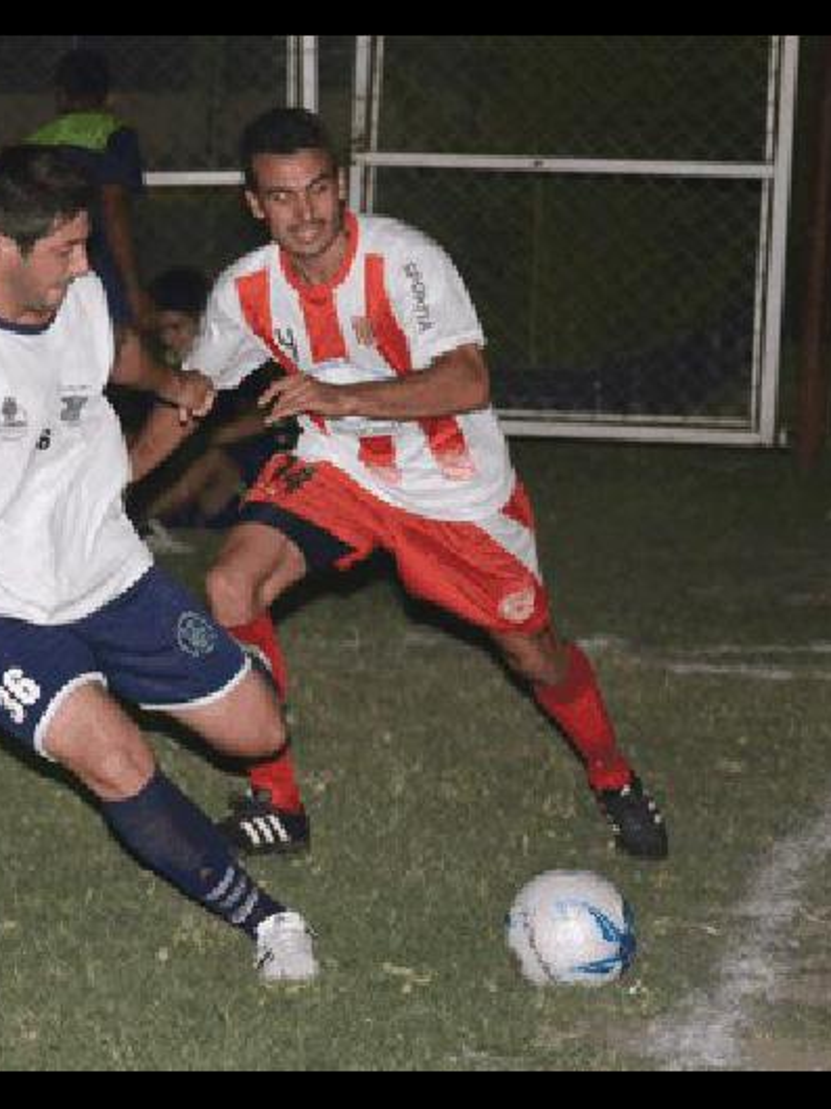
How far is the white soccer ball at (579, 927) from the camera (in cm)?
601.2
